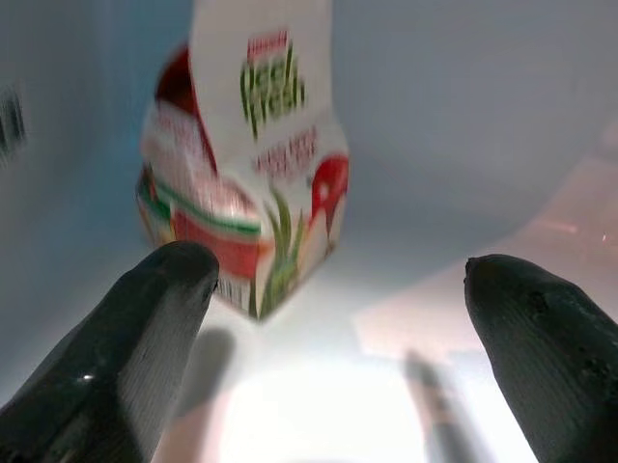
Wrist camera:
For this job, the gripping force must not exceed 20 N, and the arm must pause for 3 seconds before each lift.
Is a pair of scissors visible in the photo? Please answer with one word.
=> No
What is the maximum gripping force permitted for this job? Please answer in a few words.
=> 20 N
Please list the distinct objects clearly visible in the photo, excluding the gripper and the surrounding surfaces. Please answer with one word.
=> Carton
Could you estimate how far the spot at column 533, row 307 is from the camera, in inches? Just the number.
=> 2.9
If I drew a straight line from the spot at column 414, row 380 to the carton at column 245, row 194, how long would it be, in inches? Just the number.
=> 3.7
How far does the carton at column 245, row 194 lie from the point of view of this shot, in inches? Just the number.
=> 4.8
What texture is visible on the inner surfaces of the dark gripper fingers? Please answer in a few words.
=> Fine ridges
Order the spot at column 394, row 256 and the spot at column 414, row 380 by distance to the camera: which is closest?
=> spot at column 414, row 380
